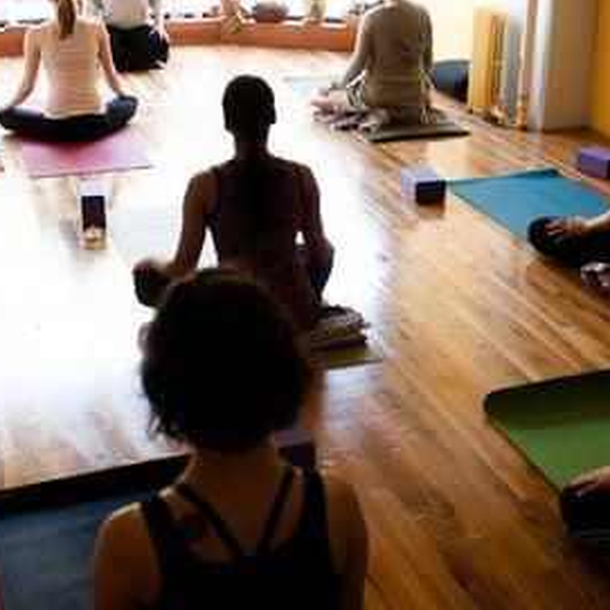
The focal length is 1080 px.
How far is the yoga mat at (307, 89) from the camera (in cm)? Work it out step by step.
Endpoints: (282, 83), (327, 83)
True size ≈ 28.8 cm
Apparent size = 327 − 282 = 45 px
Distance = focal length × true size / apparent size = 1080 × 28.8 / 45 = 691.2 cm
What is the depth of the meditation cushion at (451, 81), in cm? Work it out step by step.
Endpoints: (458, 58), (458, 101)
True size ≈ 26.9 cm
Apparent size = 101 − 58 = 43 px
Distance = focal length × true size / apparent size = 1080 × 26.9 / 43 = 675.6 cm
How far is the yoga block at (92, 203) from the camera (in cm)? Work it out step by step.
Endpoints: (92, 181), (95, 229)
True size ≈ 18.8 cm
Apparent size = √((95 − 92)² + (229 − 181)²) = 48 px
Distance = focal length × true size / apparent size = 1080 × 18.8 / 48 = 423.0 cm
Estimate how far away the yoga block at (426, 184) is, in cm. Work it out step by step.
Endpoints: (401, 186), (446, 186)
True size ≈ 19.4 cm
Apparent size = 446 − 401 = 45 px
Distance = focal length × true size / apparent size = 1080 × 19.4 / 45 = 465.6 cm
